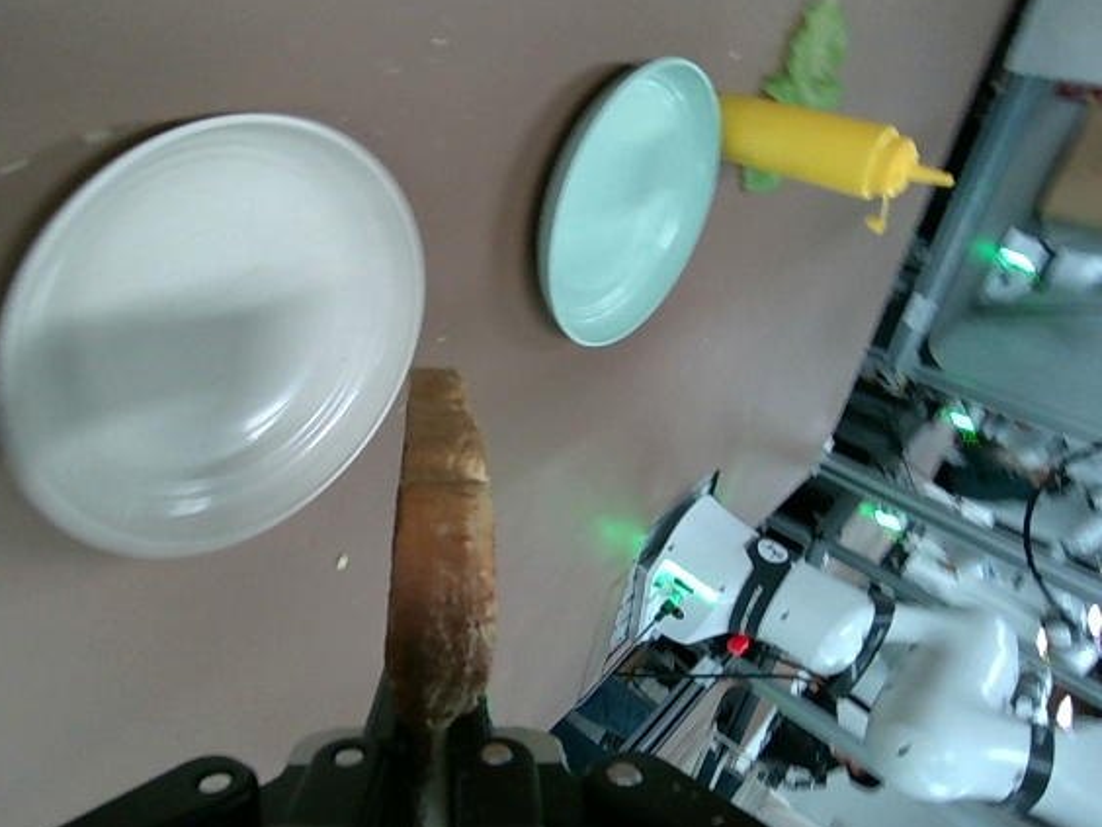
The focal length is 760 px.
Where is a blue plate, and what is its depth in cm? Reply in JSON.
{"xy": [630, 186], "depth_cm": 54.0}
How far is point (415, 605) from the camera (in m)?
0.123
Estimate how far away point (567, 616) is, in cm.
84.6
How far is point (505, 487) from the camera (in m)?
0.610
